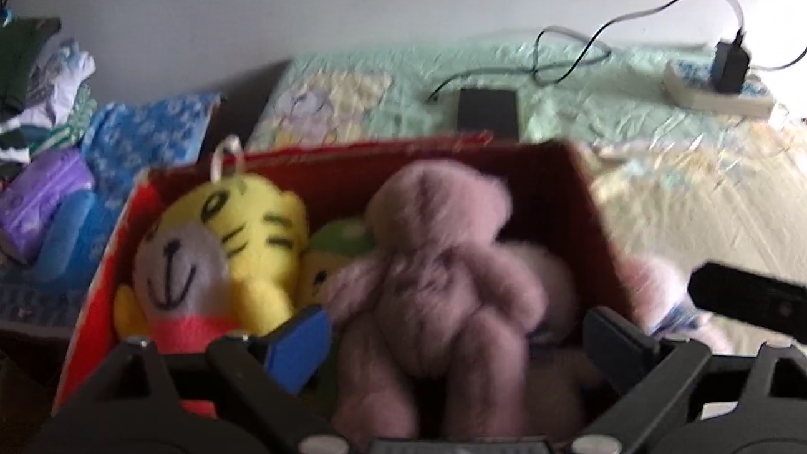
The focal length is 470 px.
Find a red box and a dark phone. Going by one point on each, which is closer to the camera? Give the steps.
Red box: at (557, 213), depth ≈ 30.3 cm
Dark phone: at (484, 109), depth ≈ 52.4 cm
Depths: 30.3 < 52.4
Closer: red box
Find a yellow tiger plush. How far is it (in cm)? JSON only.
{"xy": [221, 255], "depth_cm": 20.2}
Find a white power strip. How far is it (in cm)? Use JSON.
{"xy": [685, 78], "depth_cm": 55.9}
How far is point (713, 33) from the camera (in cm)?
67.2
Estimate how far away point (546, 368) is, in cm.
21.4
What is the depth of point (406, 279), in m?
0.20
